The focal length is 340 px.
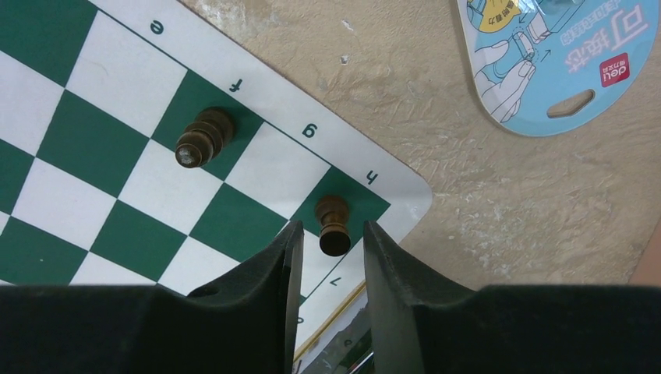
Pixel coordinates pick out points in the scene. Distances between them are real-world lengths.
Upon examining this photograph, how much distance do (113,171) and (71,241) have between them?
0.159 ft

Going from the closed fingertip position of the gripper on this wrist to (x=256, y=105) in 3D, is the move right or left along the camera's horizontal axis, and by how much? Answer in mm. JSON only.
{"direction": "left", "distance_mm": 33}

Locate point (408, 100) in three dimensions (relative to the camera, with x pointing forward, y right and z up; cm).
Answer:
(15.3, 3.2, 4.2)

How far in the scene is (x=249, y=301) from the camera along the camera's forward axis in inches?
2.42

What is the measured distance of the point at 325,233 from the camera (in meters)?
0.14

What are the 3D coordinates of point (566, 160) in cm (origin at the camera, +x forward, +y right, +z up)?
(17.2, 11.7, 1.6)

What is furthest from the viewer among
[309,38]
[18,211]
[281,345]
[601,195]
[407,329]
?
[601,195]

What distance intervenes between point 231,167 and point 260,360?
0.11 meters

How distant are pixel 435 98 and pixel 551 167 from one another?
0.245ft

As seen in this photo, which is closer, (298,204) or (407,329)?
(407,329)

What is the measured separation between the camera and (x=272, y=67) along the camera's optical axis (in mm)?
143

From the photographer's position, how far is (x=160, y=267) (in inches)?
7.07

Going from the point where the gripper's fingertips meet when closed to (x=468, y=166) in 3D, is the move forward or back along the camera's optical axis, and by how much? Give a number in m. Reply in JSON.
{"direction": "forward", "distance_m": 0.019}

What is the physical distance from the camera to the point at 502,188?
0.18 metres

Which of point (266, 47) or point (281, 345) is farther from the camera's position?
point (266, 47)

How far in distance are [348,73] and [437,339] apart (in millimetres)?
122

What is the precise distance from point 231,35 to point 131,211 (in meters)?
0.10

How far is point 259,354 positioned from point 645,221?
0.23 metres

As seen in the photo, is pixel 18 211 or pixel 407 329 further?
pixel 18 211

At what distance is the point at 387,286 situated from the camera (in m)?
0.08

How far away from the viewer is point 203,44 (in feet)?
0.45

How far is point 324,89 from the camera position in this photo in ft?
0.49

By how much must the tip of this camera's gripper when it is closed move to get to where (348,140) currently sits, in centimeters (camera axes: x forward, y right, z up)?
(0.8, 0.7, 3.9)

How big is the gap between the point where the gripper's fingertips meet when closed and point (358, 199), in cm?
2.7

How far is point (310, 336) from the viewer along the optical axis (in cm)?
20.7

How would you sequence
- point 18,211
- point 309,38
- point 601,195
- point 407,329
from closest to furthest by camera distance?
1. point 407,329
2. point 309,38
3. point 18,211
4. point 601,195

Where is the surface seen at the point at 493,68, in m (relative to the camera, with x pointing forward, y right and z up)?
(0.147, 0.068, 0.054)
